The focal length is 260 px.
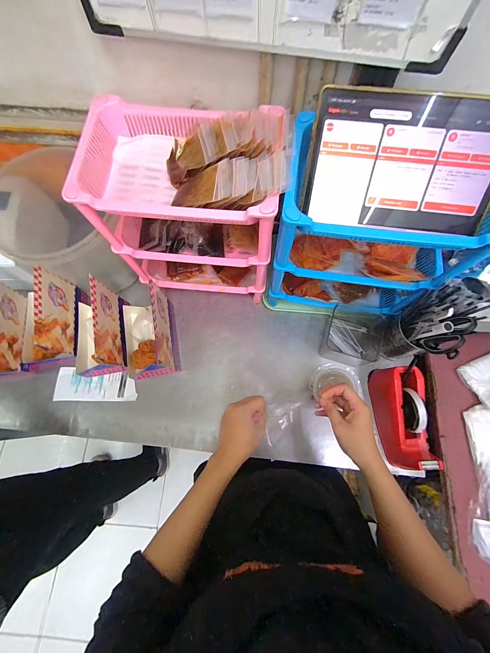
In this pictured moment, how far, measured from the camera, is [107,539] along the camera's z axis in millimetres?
1316

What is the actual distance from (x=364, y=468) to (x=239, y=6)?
0.628 metres

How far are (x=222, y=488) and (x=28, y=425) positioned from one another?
51.9cm

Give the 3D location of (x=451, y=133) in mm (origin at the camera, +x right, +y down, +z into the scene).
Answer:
(265, -249, 338)

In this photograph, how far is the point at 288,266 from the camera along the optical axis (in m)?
0.488

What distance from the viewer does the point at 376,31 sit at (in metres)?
0.335

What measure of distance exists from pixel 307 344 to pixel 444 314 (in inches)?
11.53

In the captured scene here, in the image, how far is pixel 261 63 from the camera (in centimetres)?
41.0

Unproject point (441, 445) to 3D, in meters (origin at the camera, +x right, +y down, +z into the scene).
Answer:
(0.418, 0.252, 0.559)

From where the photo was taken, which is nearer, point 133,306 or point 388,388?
point 388,388

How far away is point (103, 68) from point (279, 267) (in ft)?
1.450

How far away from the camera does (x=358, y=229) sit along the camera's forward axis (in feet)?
1.295

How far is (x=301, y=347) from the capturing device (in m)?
0.659

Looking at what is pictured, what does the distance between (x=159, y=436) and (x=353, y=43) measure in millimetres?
745

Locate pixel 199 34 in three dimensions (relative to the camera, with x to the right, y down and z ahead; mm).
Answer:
(-62, -400, 361)

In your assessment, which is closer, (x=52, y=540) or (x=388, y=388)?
(x=388, y=388)

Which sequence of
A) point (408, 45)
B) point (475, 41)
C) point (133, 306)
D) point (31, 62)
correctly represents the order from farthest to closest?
point (133, 306)
point (31, 62)
point (475, 41)
point (408, 45)

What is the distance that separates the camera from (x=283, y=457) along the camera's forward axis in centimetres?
56.8

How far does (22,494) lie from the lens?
673 mm

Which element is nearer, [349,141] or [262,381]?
[349,141]

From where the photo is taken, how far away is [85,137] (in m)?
0.403

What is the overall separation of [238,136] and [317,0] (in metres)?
0.165

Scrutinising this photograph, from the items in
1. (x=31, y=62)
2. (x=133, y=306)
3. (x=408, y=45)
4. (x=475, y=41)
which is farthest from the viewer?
(x=133, y=306)
